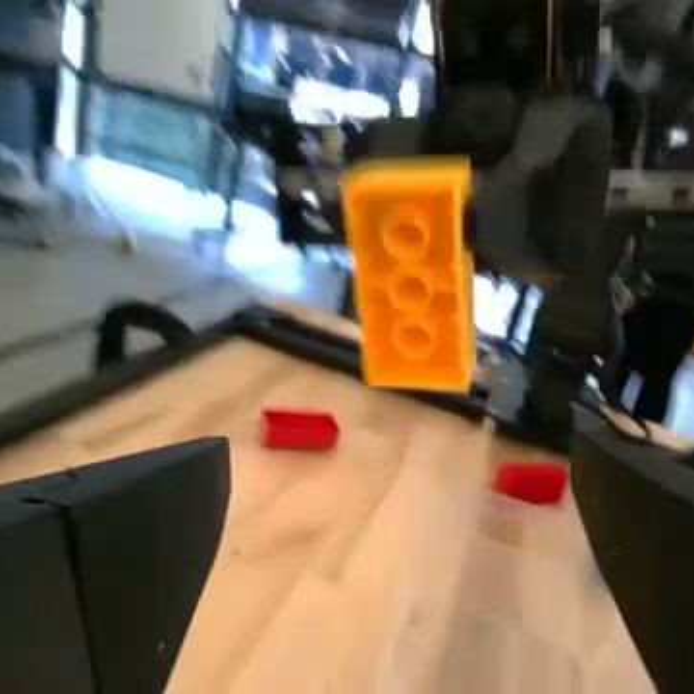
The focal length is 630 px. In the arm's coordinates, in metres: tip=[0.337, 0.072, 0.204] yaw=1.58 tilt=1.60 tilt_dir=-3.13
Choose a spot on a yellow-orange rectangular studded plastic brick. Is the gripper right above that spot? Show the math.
Yellow-orange rectangular studded plastic brick: pixel (403, 195)
Spot straight below the gripper: below the image
Offset right in the image ≈ -0.003 m
Offset up in the image ≈ 0.079 m
Image right, in the arm's axes = (cos(yaw), sin(yaw)) = (cos(1.58), sin(1.58)) = (-0.009, 1.000)
Image up, in the arm's axes = (-sin(yaw), cos(yaw)) = (-1.000, -0.009)
Move = offset right · image right + offset up · image up = -0.003 · (-0.009, 1.000) + 0.079 · (-1.000, -0.009) = (-0.079, -0.004) m
New position = tip + move = (0.337, 0.072) + (-0.079, -0.004) = (0.258, 0.068) m
Length of the move = √((-0.079)² + (-0.004)²) = 0.079 m
Lined up (within 0.02 m)? 0.079 ≥ 0.02, so no
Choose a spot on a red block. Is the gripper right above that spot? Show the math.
Red block: pixel (295, 430)
Spot straight below the gripper: below the image
Offset right in the image ≈ -0.004 m
Offset up in the image ≈ 0.386 m
Image right, in the arm's axes = (cos(yaw), sin(yaw)) = (cos(1.58), sin(1.58)) = (-0.009, 1.000)
Image up, in the arm's axes = (-sin(yaw), cos(yaw)) = (-1.000, -0.009)
Move = offset right · image right + offset up · image up = -0.004 · (-0.009, 1.000) + 0.386 · (-1.000, -0.009) = (-0.386, -0.007) m
New position = tip + move = (0.337, 0.072) + (-0.386, -0.007) = (-0.049, 0.065) m
Length of the move = √((-0.386)² + (-0.007)²) = 0.386 m
Lined up (within 0.02 m)? 0.386 ≥ 0.02, so no
